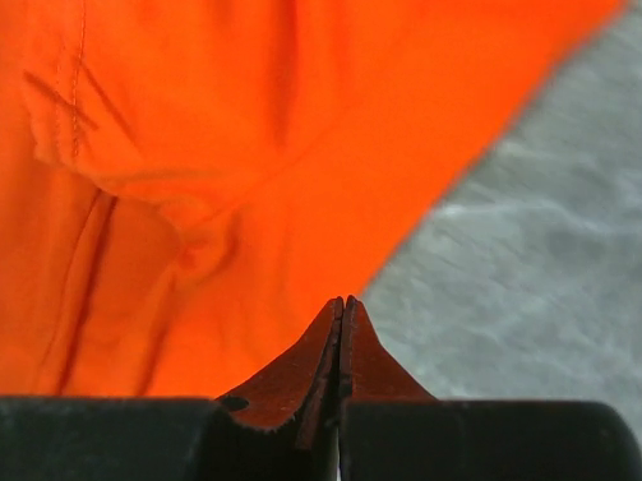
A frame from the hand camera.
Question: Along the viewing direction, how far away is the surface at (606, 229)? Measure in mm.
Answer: 212 mm

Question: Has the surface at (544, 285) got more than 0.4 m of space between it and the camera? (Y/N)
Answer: N

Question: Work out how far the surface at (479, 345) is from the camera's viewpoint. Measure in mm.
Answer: 245 mm

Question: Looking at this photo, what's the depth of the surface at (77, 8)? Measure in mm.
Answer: 203 mm

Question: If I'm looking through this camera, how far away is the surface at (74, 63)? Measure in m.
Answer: 0.21 m

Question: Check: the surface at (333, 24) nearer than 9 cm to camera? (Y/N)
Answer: N

